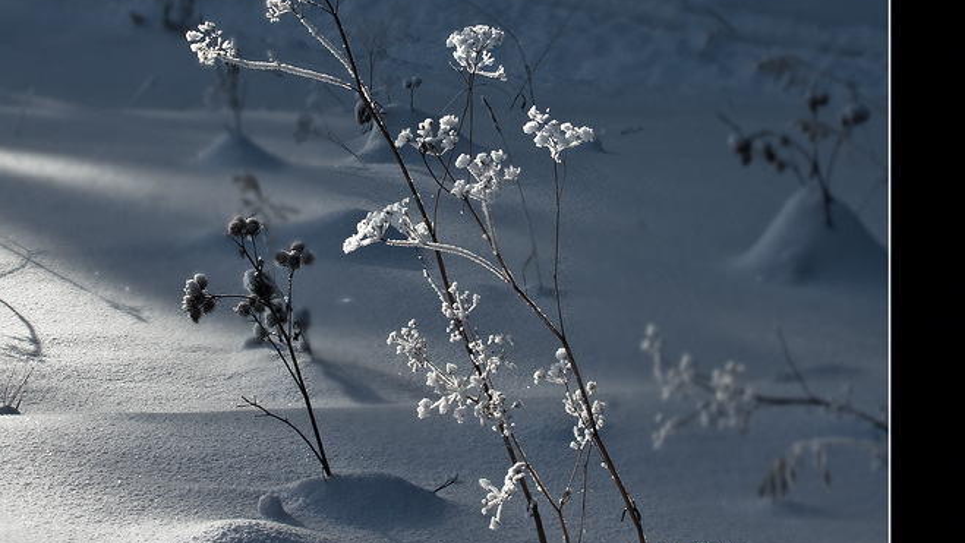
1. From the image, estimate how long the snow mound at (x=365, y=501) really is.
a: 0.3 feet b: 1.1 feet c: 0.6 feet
c
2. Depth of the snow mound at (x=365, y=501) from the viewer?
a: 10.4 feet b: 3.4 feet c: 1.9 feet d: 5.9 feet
d
